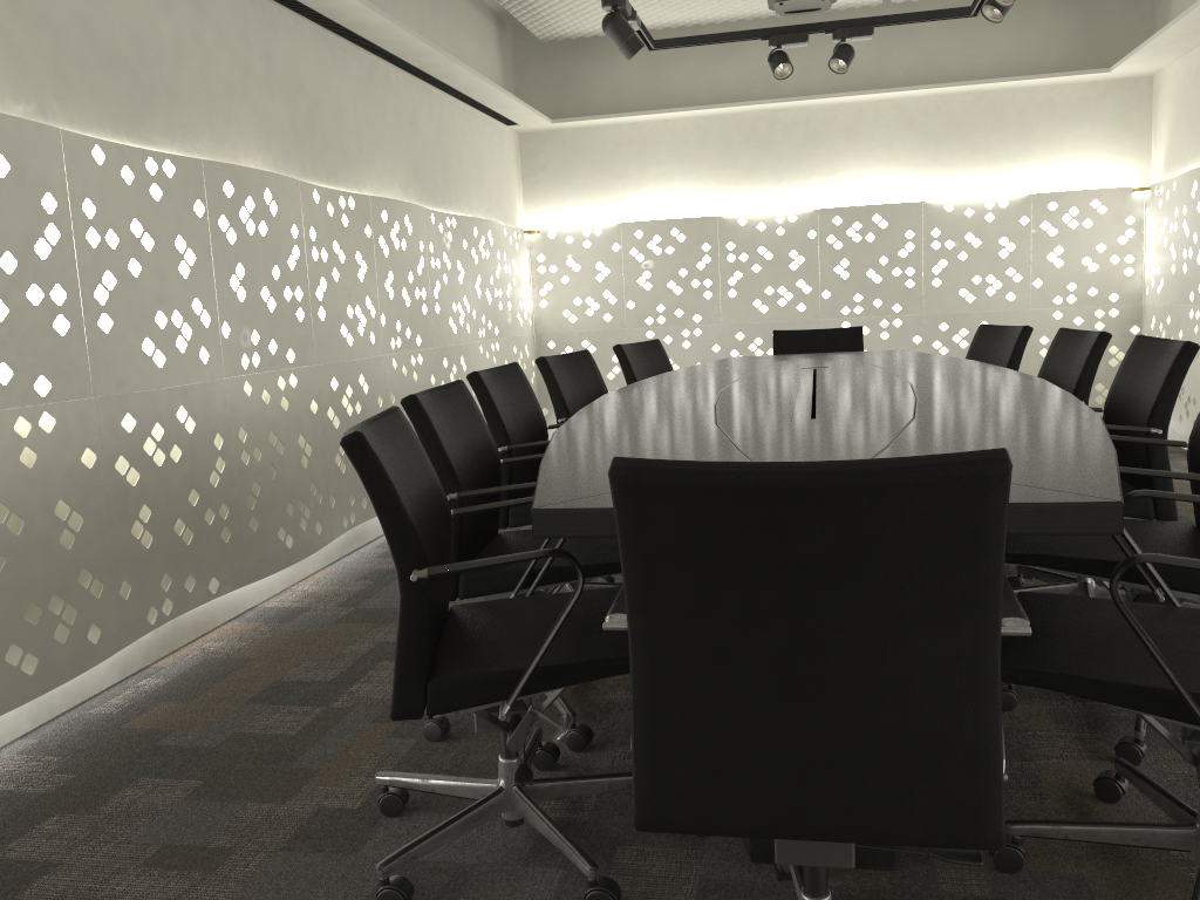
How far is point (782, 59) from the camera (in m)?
4.595
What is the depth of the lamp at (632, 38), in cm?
416.4
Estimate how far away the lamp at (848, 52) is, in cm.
460.7
